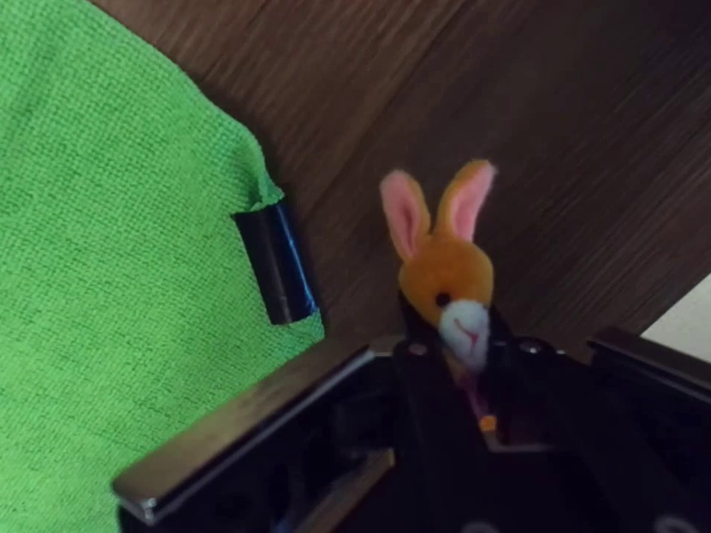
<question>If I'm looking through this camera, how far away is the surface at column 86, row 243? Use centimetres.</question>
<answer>19.6 centimetres</answer>
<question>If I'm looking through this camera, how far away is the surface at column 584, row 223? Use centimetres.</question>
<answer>22.0 centimetres</answer>
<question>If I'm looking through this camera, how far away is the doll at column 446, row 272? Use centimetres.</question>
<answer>15.0 centimetres</answer>
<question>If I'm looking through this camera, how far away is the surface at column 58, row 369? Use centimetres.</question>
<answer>21.7 centimetres</answer>
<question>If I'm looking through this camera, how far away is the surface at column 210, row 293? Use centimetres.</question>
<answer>21.0 centimetres</answer>
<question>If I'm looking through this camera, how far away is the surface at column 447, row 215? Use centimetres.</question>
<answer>15.7 centimetres</answer>
